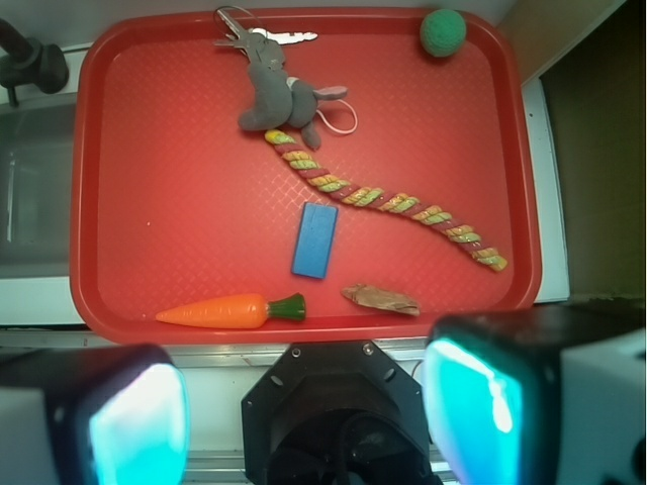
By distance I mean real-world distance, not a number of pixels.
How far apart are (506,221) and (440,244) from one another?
73 mm

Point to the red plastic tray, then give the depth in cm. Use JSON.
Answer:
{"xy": [191, 153], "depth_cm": 32.3}

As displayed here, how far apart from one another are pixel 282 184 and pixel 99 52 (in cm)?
23.1

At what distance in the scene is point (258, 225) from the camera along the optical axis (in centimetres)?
31.8

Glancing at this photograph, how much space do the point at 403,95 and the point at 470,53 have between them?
0.09 metres

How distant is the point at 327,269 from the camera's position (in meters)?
0.32

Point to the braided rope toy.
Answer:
(390,200)

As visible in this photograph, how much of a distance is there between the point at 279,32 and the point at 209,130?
124mm

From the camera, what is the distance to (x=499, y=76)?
0.33m

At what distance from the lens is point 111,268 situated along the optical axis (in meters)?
0.31

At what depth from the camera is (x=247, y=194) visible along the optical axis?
32.1 cm

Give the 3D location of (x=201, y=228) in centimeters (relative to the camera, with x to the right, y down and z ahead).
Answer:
(-10.1, -1.8, 31.8)

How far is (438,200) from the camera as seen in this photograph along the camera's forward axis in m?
0.32

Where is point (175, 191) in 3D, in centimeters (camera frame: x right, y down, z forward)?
(-12.8, -5.4, 32.0)

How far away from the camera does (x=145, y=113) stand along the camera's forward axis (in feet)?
1.07

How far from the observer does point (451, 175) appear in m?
0.32
